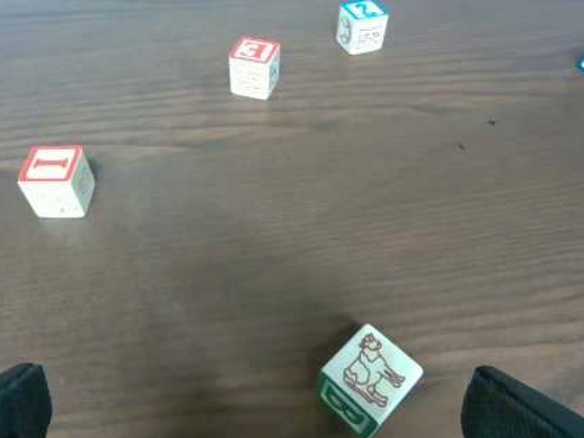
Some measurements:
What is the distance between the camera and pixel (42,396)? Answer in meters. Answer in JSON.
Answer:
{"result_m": 0.090}
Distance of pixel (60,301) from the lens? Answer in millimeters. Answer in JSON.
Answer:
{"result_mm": 225}
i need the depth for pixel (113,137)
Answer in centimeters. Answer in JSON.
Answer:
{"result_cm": 30.7}
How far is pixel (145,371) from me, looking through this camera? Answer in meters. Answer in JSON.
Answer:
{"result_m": 0.205}
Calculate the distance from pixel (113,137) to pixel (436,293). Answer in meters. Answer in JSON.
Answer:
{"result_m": 0.231}
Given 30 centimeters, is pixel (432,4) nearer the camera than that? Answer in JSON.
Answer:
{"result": false}
